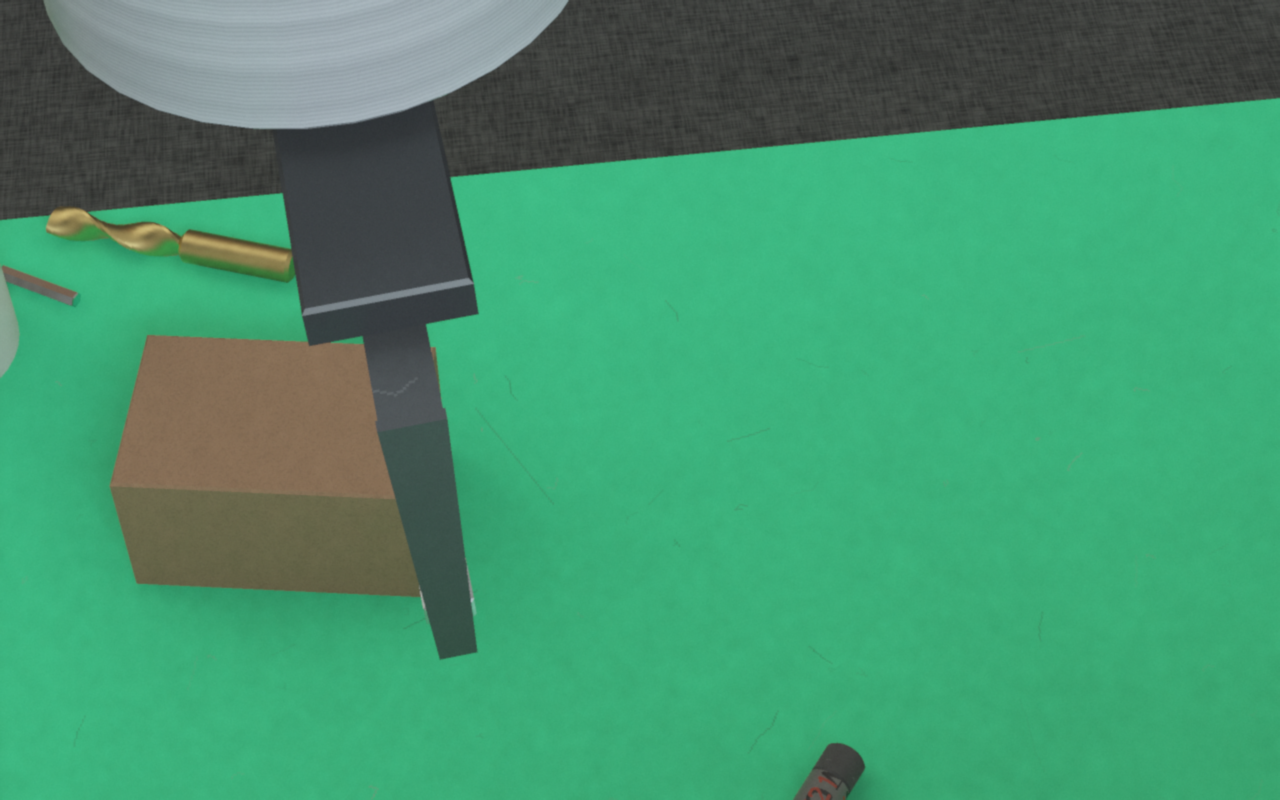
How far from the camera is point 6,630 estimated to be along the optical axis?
787mm

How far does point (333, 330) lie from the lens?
284 millimetres

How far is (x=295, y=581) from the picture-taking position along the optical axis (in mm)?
790

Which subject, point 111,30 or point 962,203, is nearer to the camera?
point 111,30

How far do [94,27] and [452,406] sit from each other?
54.8 cm

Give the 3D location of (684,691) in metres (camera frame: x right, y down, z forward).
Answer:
(0.013, 0.087, 0.770)

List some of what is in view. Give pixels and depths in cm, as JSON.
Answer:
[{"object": "box", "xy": [258, 470], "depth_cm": 76.1}]

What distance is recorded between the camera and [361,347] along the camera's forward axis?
2.597 ft

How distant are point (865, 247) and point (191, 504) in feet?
0.843

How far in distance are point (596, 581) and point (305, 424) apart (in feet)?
0.336

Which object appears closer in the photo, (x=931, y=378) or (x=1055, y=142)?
(x=931, y=378)

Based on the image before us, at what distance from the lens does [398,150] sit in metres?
0.297

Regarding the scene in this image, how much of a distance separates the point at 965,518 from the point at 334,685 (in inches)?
8.01

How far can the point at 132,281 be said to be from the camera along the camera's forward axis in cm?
87.9

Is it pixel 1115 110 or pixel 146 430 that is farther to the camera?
pixel 1115 110

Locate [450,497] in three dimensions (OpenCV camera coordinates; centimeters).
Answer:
(-2.2, 1.1, 30.2)

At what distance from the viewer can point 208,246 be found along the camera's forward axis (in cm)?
87.4

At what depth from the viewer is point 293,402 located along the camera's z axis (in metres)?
0.778
